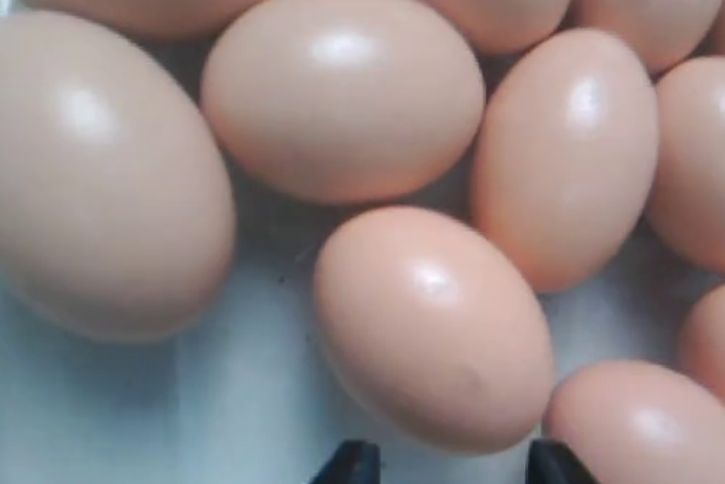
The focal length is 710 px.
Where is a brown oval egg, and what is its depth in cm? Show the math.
Position in the image: (345, 92)
Edge pixels: (203, 94), (484, 94)
Apparent size = 484 - 203 = 281 px
Physical size: about 5.5 cm
Distance from the camera = focal length * physical size / apparent size = 710 * 5.5 / 281 = 13.9 cm
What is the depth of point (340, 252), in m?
0.134
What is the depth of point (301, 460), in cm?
17.2
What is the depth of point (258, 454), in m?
0.168
